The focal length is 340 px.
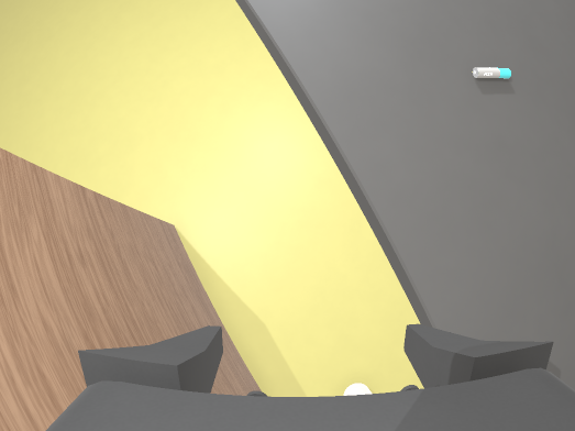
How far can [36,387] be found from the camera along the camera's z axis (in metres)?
0.21

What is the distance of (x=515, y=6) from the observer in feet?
0.94

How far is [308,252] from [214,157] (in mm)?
438

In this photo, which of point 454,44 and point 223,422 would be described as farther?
point 454,44

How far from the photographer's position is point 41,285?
0.30 meters

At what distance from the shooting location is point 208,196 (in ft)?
3.54

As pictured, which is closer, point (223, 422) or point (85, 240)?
point (223, 422)

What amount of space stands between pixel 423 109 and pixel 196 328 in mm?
696

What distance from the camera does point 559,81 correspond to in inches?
10.75

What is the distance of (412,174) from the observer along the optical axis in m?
0.25

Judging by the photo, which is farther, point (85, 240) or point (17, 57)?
point (17, 57)

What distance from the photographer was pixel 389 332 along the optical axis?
102.3 centimetres

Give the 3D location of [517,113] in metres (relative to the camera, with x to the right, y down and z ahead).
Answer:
(0.222, -0.099, 0.263)

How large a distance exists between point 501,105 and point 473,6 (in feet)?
0.42

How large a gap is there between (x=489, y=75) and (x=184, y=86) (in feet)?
3.61

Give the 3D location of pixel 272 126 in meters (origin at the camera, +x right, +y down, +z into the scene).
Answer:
(-0.053, -0.301, 1.118)

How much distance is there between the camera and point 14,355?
0.21 meters

